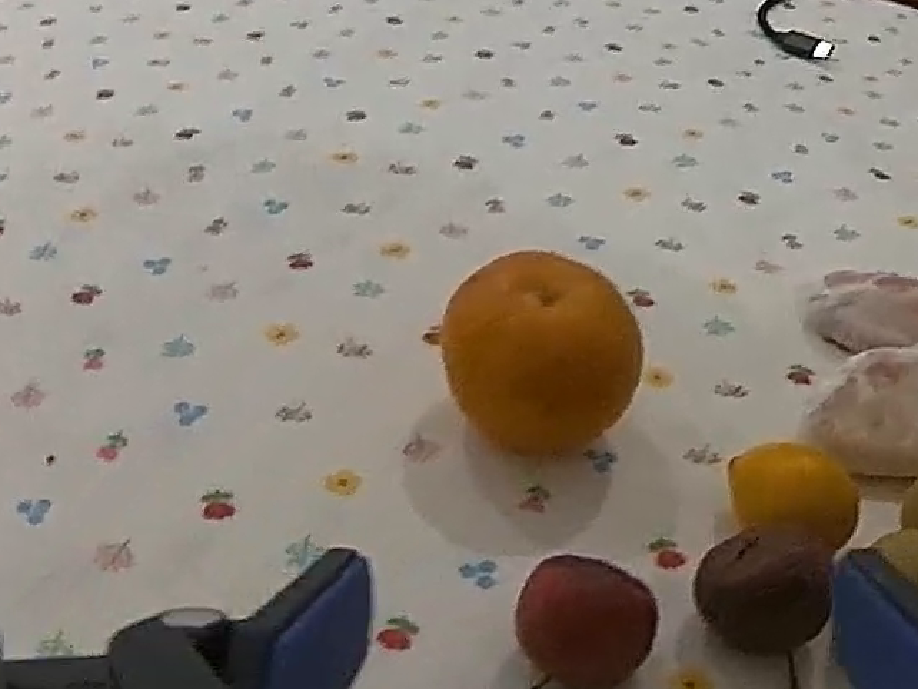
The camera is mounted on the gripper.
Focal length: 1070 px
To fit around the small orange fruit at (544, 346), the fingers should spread 4.2 centimeters.
